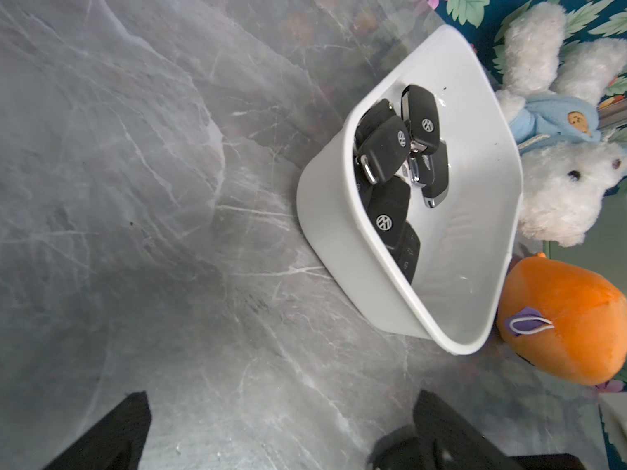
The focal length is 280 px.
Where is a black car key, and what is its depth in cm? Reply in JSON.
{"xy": [420, 110], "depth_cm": 25.1}
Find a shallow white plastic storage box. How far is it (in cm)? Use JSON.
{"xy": [436, 62], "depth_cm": 25.1}
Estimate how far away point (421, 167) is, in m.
0.26
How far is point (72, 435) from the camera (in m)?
0.12
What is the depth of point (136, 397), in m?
0.09
